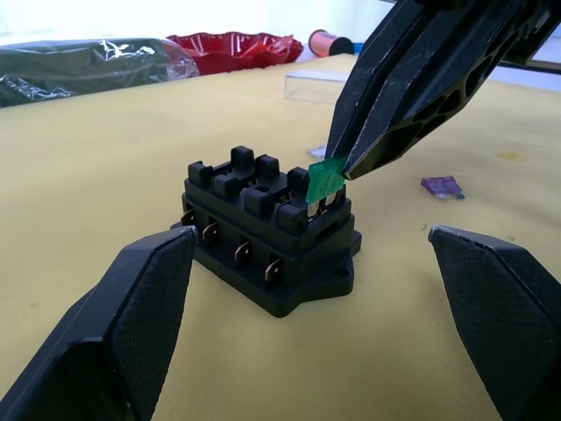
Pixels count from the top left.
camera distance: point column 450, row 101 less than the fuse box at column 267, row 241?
Yes

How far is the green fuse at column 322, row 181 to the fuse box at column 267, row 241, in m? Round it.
0.03 m

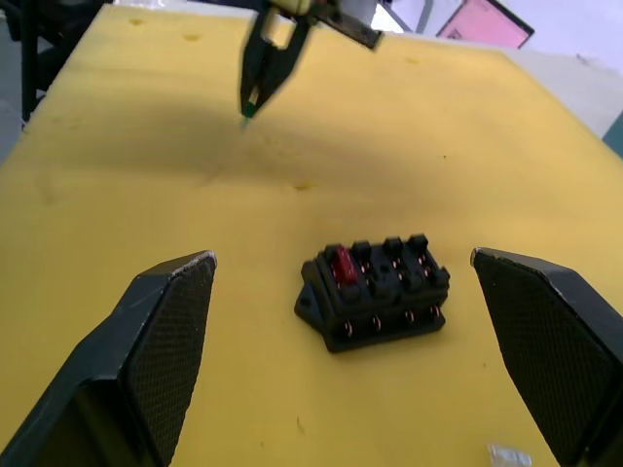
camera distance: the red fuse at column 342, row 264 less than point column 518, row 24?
Yes

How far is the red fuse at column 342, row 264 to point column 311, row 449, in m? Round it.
0.08 m

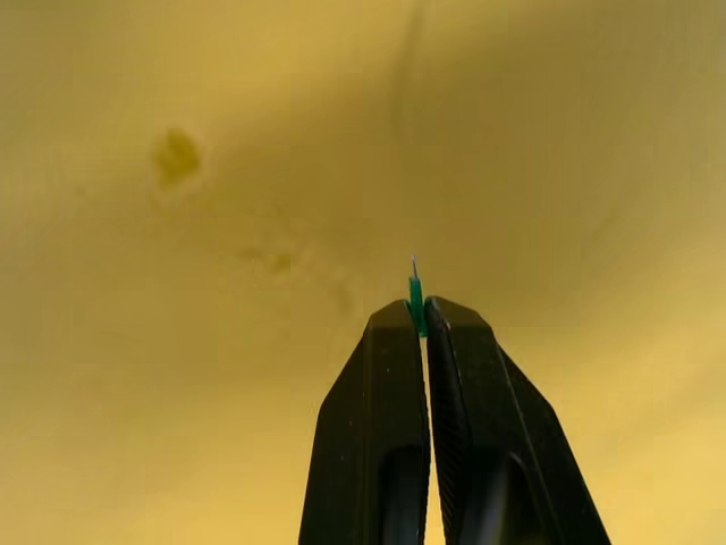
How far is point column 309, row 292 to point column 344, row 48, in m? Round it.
0.06 m

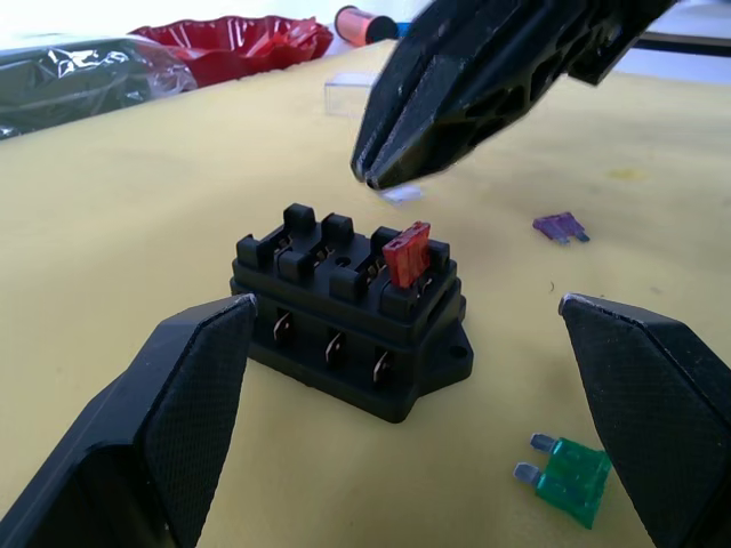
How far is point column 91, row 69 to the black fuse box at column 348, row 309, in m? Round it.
0.38 m

